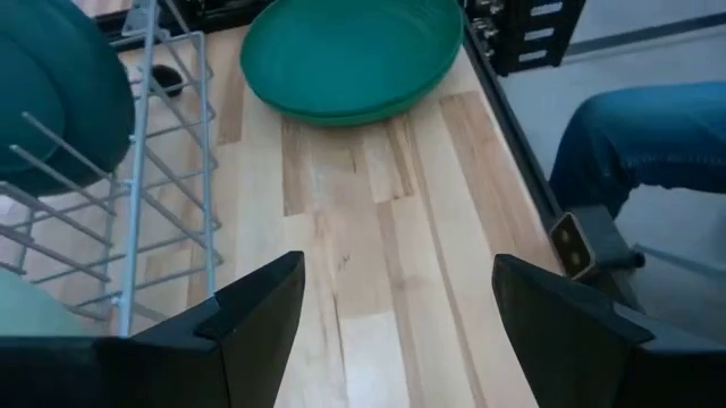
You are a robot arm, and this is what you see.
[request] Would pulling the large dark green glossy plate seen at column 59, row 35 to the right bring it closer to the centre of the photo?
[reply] yes
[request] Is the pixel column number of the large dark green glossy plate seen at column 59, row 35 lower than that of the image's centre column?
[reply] yes
